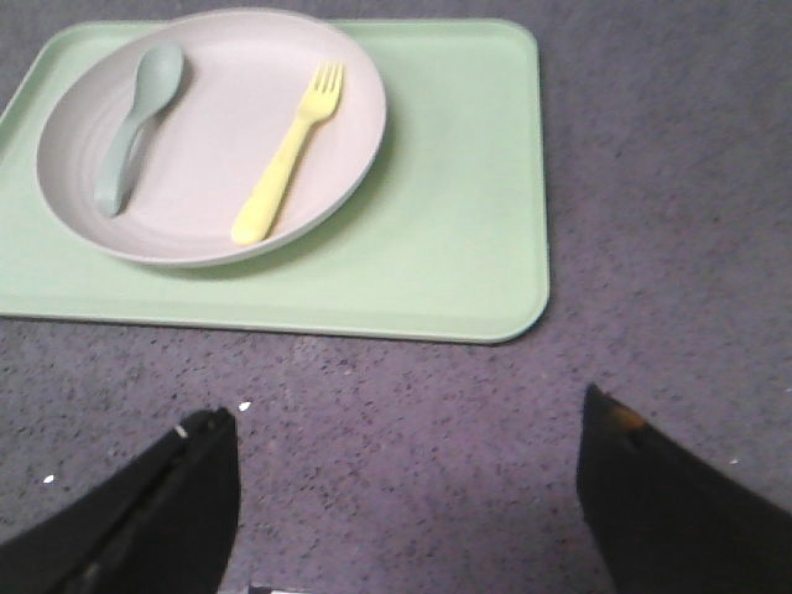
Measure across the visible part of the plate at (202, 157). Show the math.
Physical size: about 21.8 cm
Edge pixels: (44, 194), (381, 82)
Size in the image = sqrt((381 - 44)^2 + (194 - 82)^2) = 355 px
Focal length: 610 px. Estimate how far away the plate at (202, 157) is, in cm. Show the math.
Distance from the camera = focal length * physical size / size in the image = 610 * 21.8 / 355 = 37.5 cm
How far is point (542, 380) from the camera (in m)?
0.312
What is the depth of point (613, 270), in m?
0.342
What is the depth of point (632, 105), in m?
0.404
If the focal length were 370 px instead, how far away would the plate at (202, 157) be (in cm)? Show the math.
Distance from the camera = focal length * physical size / size in the image = 370 * 21.8 / 355 = 22.7 cm
